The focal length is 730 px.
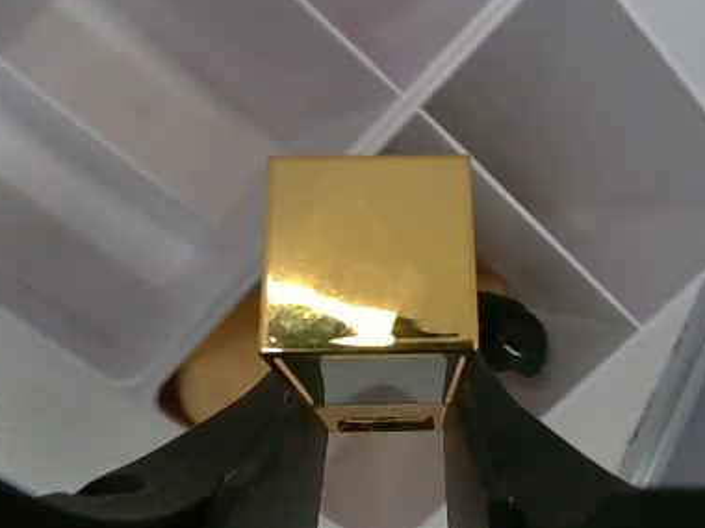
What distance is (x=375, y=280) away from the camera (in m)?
0.085

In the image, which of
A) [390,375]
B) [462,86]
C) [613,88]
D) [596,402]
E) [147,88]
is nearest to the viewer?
[390,375]

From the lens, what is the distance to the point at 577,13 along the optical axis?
178 mm

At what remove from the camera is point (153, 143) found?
0.259 meters

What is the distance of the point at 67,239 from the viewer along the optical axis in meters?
0.254

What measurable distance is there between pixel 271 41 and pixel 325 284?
0.124 m

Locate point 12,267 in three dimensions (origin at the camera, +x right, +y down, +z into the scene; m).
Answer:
(-0.112, 0.001, 0.250)

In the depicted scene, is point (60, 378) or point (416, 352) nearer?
point (416, 352)

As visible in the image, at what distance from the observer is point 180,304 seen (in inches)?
8.99

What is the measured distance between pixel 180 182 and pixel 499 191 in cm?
12.8

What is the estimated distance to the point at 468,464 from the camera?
84 millimetres

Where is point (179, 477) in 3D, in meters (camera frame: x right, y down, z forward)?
(-0.018, 0.023, 0.079)

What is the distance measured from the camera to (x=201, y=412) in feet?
0.664

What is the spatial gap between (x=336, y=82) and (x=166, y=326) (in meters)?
0.087

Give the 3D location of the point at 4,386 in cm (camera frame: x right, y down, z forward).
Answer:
(-11.5, 4.1, 25.2)

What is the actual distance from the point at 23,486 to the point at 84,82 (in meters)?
0.138

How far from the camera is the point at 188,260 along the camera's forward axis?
0.266 m

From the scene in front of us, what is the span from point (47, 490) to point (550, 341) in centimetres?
17.8

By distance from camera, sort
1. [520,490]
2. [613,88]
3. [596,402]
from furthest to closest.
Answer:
[596,402], [613,88], [520,490]

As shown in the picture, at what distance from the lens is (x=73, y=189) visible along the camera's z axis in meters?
0.254

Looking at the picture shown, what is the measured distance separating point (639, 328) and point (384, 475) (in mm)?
90

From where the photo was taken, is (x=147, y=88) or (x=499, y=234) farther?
(x=147, y=88)

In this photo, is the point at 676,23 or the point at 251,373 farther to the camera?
the point at 676,23
